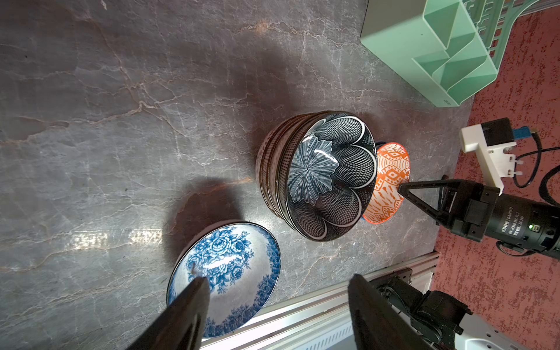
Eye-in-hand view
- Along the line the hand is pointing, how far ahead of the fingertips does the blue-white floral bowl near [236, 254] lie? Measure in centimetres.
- 11.7cm.
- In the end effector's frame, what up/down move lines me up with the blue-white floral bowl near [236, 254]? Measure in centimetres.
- Move 11.0cm down.
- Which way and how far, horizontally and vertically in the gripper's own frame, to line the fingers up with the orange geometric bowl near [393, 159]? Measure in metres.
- Move the gripper 0.183m to the right and 0.033m down.
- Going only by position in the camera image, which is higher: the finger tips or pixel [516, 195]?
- Pixel [516, 195] is higher in the camera image.
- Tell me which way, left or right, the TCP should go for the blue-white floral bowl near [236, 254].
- Hmm, left.
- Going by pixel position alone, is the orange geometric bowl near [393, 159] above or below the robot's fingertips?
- In the photo, the orange geometric bowl near [393, 159] is above the robot's fingertips.
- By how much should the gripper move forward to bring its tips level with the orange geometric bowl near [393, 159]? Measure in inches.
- Estimated 8.8in.
